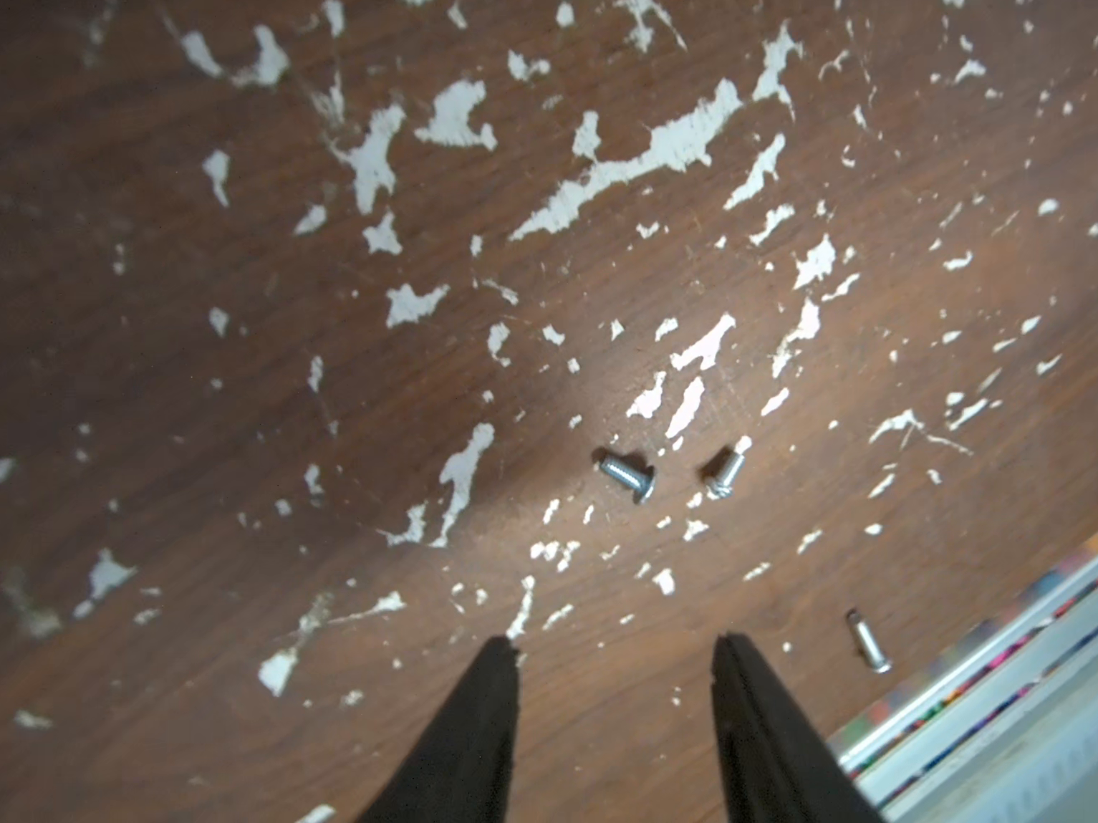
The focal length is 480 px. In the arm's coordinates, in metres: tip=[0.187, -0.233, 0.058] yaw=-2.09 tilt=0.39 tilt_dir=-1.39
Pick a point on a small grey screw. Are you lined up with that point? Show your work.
Small grey screw: pixel (638, 480)
Spot straight below the gripper: (559, 537)
Error right in the picture ≈ 0.022 m
Error up in the picture ≈ 0.016 m
Picture right, in the arm's axes = (cos(yaw), sin(yaw)) = (cos(-2.09), sin(-2.09)) = (-0.496, -0.868)
Picture up, in the arm's axes = (-sin(yaw), cos(yaw)) = (0.868, -0.496)
Move = error right × picture right + error up × picture up = 0.022 × (-0.496, -0.868) + 0.016 × (0.868, -0.496) = (0.003, -0.027) m
Target = tip + move = (0.187, -0.233) + (0.003, -0.027) = (0.190, -0.260) m
Length of the move = √(0.003² + (-0.027)²) = 0.027 m
Lined up (within 0.02 m)? 0.027 ≥ 0.02, so no
